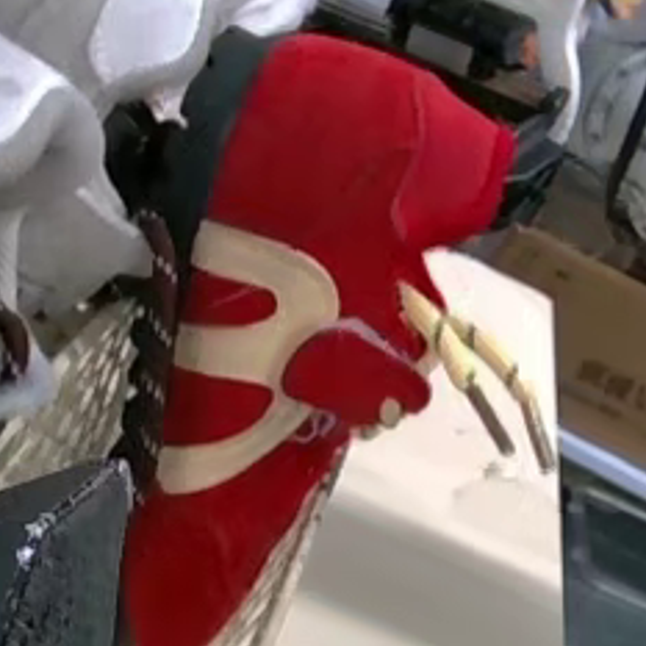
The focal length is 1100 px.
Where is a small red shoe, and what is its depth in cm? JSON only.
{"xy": [347, 167], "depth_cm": 22.2}
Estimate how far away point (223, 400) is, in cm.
24.1
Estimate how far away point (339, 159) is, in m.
0.222
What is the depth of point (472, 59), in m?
0.313
